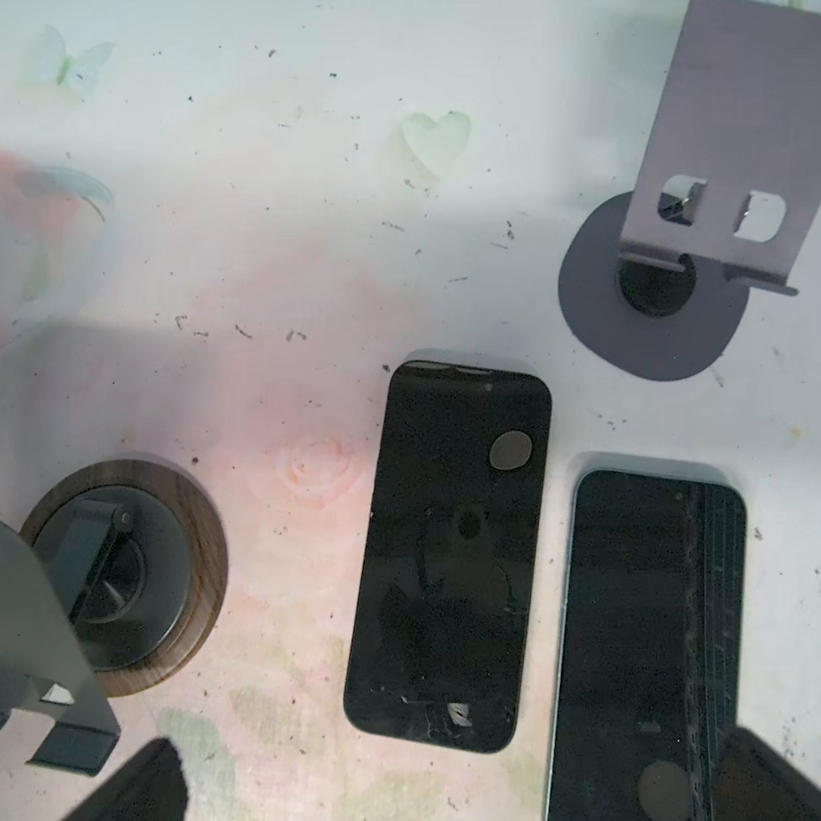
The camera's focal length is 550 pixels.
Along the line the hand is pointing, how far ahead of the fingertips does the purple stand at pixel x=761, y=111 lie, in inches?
5.4 in
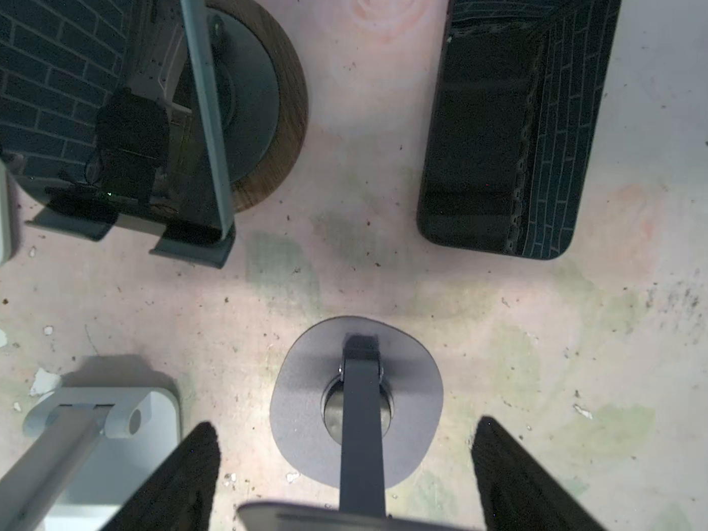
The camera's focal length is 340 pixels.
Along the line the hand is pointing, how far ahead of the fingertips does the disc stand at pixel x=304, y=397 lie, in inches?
2.2 in
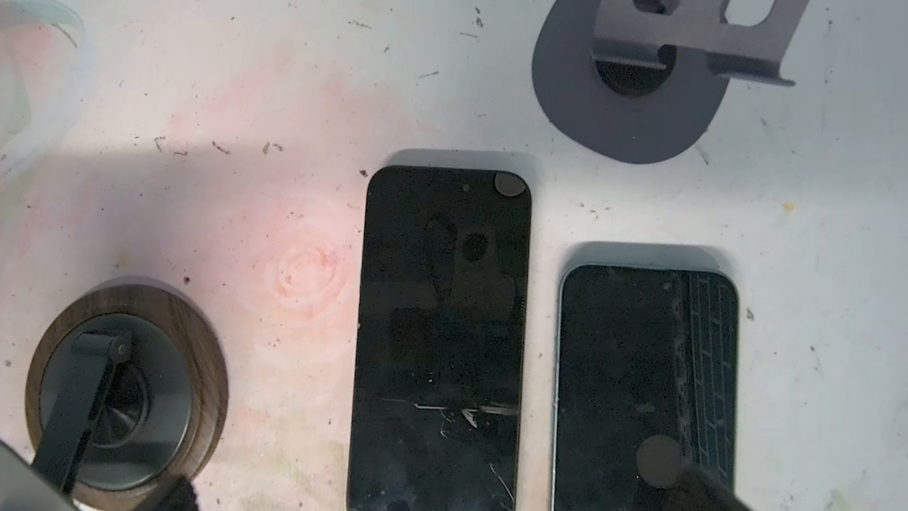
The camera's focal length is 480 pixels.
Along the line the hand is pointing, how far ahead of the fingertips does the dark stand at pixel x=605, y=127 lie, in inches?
5.8 in
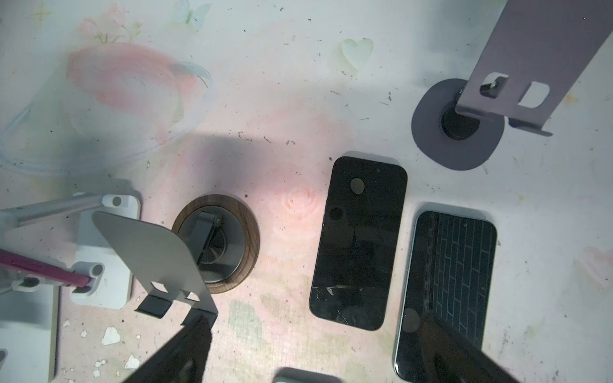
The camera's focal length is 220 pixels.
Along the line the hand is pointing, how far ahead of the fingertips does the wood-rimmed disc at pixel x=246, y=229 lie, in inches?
4.6 in
